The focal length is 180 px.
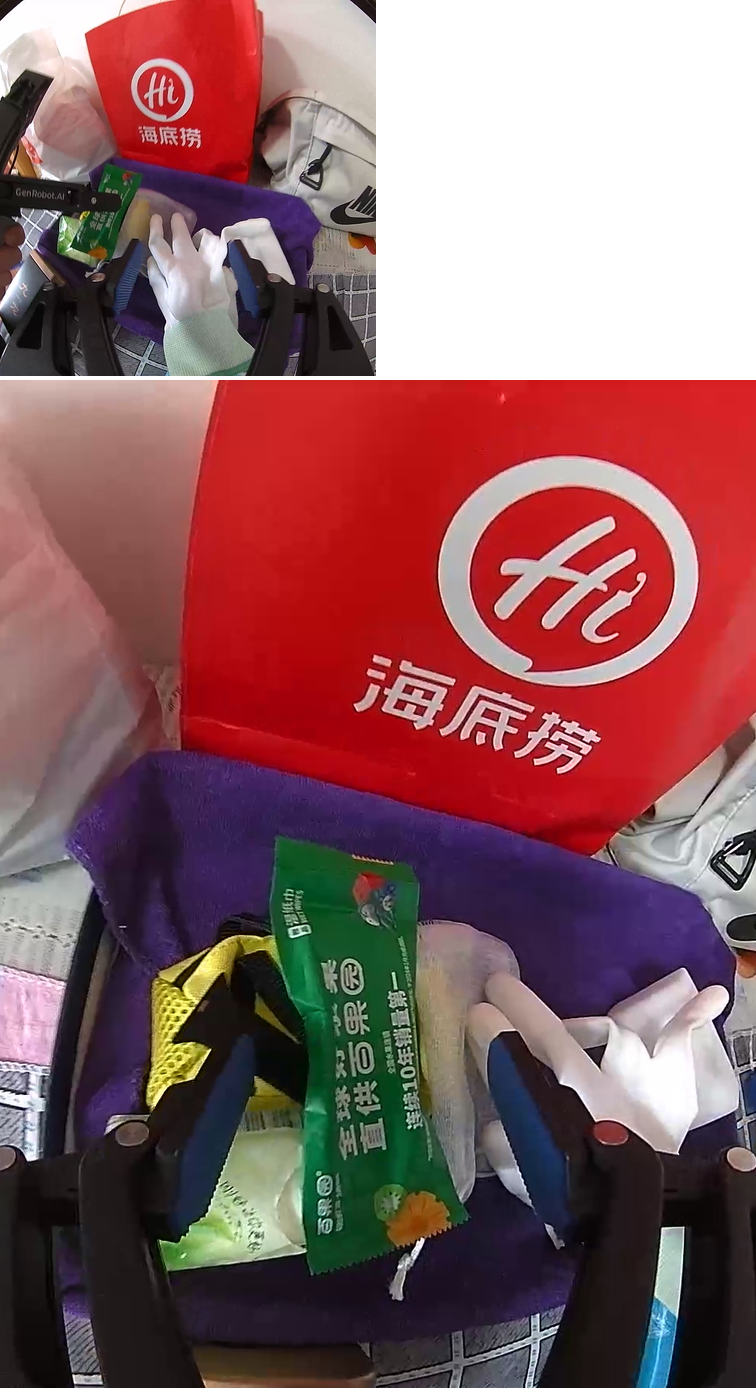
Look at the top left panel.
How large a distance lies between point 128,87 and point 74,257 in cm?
23.4

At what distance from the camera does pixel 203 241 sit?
0.579 feet

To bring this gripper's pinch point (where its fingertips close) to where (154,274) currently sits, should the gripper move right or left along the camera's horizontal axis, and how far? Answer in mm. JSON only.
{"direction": "left", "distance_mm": 34}

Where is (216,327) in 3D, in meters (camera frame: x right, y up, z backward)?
(0.021, -0.099, -0.098)

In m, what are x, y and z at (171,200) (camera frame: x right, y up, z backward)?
(-0.022, -0.017, -0.231)

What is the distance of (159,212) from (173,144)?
0.097 metres

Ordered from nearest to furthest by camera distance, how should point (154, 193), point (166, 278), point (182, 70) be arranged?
point (166, 278) < point (182, 70) < point (154, 193)

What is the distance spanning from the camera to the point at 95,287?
64mm

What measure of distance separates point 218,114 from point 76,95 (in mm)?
270

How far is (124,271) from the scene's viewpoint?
3.17 inches

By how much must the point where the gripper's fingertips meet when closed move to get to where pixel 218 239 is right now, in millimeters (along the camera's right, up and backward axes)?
(31, -9, -44)

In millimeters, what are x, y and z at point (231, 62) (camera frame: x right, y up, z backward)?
(45, 130, -146)

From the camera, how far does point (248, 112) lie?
0.591ft

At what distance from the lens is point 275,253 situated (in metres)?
0.144

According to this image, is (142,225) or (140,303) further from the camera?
(142,225)

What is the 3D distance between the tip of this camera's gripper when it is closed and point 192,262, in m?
0.039

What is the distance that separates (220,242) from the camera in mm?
155

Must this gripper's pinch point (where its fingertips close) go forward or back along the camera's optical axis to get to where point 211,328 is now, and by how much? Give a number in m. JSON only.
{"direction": "back", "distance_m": 0.031}

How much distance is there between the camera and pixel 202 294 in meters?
0.124

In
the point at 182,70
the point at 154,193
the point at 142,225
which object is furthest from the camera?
the point at 154,193

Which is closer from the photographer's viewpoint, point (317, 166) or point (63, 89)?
point (317, 166)

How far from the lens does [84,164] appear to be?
0.290 m

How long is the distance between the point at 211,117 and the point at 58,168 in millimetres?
288

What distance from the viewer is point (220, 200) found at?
24.9cm

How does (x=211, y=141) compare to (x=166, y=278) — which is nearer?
(x=166, y=278)

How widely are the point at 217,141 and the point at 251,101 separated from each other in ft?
0.223

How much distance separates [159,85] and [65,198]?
0.543ft
